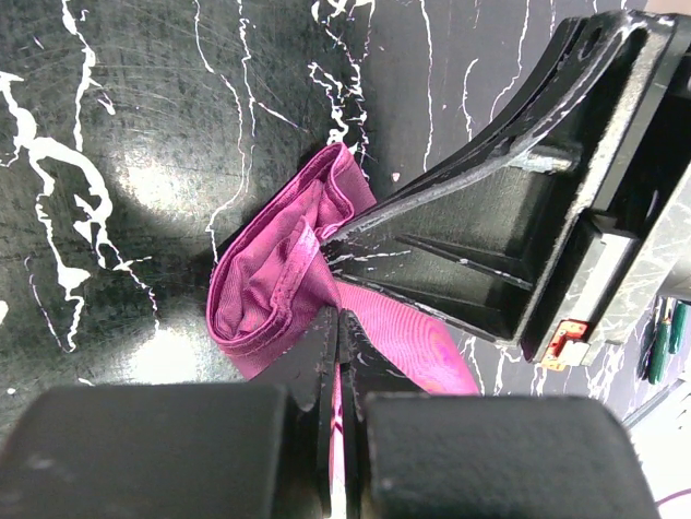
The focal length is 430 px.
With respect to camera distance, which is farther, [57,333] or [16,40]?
[57,333]

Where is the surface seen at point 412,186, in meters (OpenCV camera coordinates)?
(0.024, -0.026, 0.152)

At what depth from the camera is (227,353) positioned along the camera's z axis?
14.8 cm

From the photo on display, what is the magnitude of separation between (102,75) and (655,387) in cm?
63.6

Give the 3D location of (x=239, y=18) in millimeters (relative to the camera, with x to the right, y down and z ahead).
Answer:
(-36, -81, 142)

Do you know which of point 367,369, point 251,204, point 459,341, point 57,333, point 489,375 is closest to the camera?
point 367,369

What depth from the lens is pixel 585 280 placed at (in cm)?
12.0

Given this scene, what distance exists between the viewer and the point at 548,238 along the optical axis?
0.130 metres

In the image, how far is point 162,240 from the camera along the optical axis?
0.145 m

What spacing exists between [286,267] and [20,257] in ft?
0.255

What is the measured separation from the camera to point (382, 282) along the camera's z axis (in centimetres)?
15.8

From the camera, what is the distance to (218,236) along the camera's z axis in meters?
0.156

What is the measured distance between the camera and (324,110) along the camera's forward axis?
16.9 centimetres

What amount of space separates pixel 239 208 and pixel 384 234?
55mm

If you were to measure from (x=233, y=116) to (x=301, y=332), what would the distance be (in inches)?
3.23

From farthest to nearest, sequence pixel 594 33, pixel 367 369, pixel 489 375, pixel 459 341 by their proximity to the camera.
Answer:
pixel 489 375 → pixel 459 341 → pixel 594 33 → pixel 367 369

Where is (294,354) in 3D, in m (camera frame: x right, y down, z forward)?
(-0.012, 0.022, 0.099)

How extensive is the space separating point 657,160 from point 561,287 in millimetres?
42

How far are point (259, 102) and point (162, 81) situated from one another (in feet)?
0.108

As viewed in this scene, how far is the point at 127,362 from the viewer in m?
0.147

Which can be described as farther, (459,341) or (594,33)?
(459,341)

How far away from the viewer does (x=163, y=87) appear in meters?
0.134

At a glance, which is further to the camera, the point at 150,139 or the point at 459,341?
the point at 459,341
